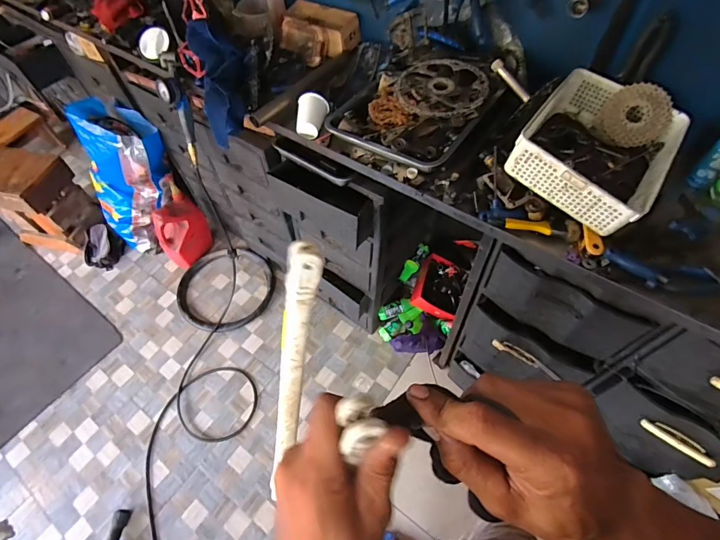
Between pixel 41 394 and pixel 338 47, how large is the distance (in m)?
1.570

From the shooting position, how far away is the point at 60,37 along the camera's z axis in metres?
1.388

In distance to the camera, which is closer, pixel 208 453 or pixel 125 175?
pixel 208 453

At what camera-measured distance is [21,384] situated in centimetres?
141.5

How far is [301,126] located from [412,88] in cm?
26.6

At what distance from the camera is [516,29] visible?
85.3cm

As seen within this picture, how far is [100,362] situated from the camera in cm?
148.7

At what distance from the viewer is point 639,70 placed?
30.40 inches

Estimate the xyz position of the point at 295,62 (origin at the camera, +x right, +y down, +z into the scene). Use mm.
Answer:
(-173, -554, 1034)

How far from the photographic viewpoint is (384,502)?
220 millimetres

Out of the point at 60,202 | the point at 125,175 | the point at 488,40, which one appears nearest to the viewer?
the point at 488,40

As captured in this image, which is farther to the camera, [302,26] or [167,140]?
[167,140]

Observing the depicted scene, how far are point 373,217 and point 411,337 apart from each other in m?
0.529

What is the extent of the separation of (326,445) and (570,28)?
93.2 cm

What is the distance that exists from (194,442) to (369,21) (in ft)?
4.694

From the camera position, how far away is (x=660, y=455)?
3.184 ft

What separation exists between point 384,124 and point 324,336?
0.941 metres

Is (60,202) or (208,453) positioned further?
(60,202)

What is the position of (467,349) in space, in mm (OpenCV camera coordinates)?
(341, 254, 1230)

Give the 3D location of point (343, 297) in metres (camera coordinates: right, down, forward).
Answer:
(-0.057, 0.098, 1.374)

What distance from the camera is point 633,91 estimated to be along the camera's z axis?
0.780 metres

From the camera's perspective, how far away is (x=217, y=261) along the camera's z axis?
174.4cm

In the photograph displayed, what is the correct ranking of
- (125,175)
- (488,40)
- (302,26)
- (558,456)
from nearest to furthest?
(558,456)
(488,40)
(302,26)
(125,175)
